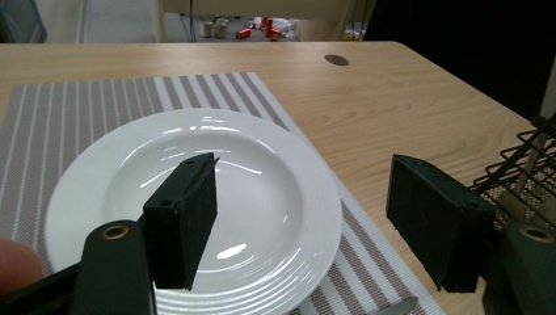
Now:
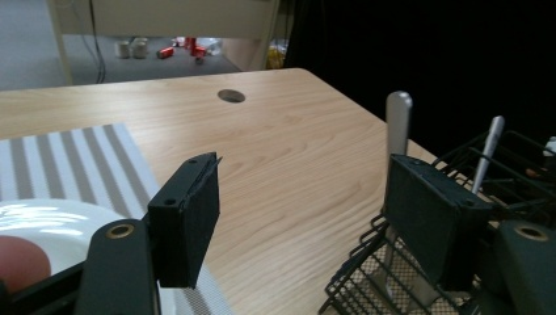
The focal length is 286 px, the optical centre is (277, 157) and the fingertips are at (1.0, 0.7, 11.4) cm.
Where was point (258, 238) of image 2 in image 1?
[379, 168]
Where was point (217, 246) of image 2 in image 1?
[345, 168]
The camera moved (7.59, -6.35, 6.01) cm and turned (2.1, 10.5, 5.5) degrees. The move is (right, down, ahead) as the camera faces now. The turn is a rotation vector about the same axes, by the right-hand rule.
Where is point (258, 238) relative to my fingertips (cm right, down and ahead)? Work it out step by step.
Same point in image 1: (379, 168)
Lens distortion: small
Without the rotation = (379, 168) rotated by (-2.1, -10.5, -5.5) degrees = (324, 171)
Disparity in y = 171 - 238 = -67 px
Pixels from centre = 171 - 157 = 14 px
Depth = (focal length * move down - pixels from centre * move ahead) / disparity = (286 * (-6.35) - 14 * 6.01) / (-67) = (-1816.1 - 84.14) / (-67) = -1900.24 / (-67) = 28.4 cm
Right of the camera = (x - centre x) * depth / focal length = (258 - 277) * 28.4 / 286 = -1.9 cm
Down from the camera = (y - centre y) * depth / focal length = (238 - 157) * 28.4 / 286 = 8.0 cm
Offset = (right, down, depth) - fingertips = (-1.9, 8.0, 28.4) - (1.0, 0.7, 11.4) = (-2.9, 7.3, 17.0) cm
Between the fingers? no
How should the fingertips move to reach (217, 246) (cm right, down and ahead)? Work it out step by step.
Same point in image 1: (345, 168)
Lens distortion: small
Without the rotation = (345, 168) rotated by (-2.1, -10.5, -5.5) degrees = (293, 174)
Disparity in x = 293 - 217 = 76 px
Pixels from centre = 293 - 277 = 16 px
Depth = (focal length * move right - pixels from centre * move ahead) / disparity = (286 * 7.59 - 16 * 6.01) / 76 = (2170.74 - 96.16) / 76 = 2074.58 / 76 = 27.3 cm
Right of the camera = (x - centre x) * depth / focal length = (217 - 277) * 27.3 / 286 = -5.7 cm
Down from the camera = (y - centre y) * depth / focal length = (246 - 157) * 27.3 / 286 = 8.5 cm
Offset = (right, down, depth) - fingertips = (-5.7, 8.5, 27.3) - (1.0, 0.7, 11.4) = (-6.7, 7.8, 15.9) cm
Between the fingers? no
